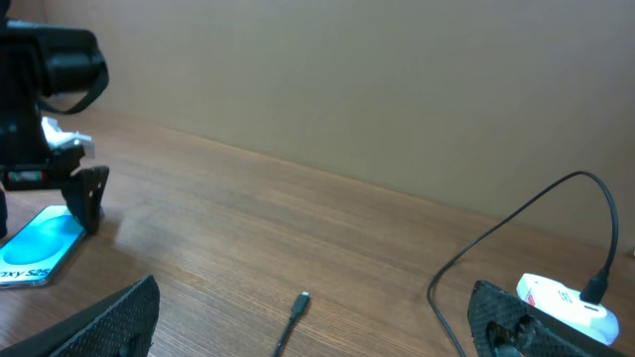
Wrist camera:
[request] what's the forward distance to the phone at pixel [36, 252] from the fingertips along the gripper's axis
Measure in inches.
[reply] about 8.1in
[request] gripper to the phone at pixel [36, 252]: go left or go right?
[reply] left
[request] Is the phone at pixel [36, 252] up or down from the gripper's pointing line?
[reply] down
